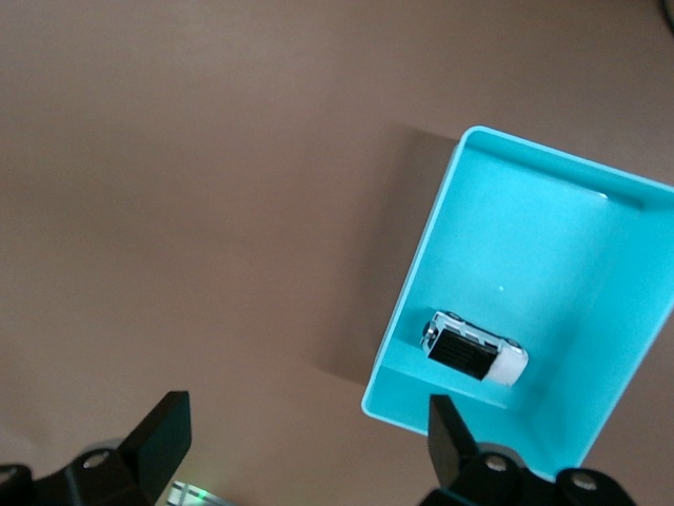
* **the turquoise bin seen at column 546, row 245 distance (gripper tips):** 41.2 cm.
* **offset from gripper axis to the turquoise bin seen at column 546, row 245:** 25.8 cm to the right, 3.4 cm up.
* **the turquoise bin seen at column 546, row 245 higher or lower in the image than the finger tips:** Higher.
